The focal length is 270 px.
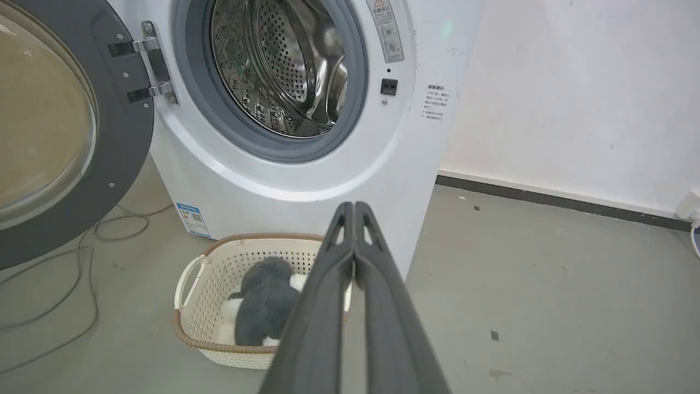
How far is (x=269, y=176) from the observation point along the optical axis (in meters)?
0.557

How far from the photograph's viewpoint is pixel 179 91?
49.6cm

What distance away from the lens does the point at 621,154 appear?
0.806 metres

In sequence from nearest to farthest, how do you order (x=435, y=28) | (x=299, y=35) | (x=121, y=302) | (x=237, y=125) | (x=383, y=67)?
(x=435, y=28), (x=383, y=67), (x=237, y=125), (x=121, y=302), (x=299, y=35)

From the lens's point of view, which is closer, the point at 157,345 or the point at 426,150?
the point at 426,150

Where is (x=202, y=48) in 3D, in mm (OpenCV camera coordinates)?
(-265, -264, 473)

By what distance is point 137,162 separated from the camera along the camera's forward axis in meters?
0.481

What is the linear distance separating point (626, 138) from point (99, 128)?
129.7 centimetres

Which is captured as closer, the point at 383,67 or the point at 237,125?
the point at 383,67

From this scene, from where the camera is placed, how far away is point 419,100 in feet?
1.225

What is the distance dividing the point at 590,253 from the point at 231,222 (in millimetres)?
1040

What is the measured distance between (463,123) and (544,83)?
241 mm

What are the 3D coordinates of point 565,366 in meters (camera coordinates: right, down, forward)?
(0.457, 0.364, 0.542)

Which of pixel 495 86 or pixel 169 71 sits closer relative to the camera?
pixel 169 71

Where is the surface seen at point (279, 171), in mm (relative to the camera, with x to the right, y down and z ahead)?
(-142, -48, 544)

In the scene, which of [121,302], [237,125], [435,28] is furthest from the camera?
[121,302]

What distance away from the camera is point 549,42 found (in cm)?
69.9

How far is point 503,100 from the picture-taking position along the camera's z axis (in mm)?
811

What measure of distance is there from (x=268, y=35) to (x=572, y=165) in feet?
3.430

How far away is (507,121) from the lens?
0.843 meters

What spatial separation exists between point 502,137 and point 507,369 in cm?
66.7

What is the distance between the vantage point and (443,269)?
734 millimetres

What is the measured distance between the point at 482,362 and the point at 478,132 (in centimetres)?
66.9
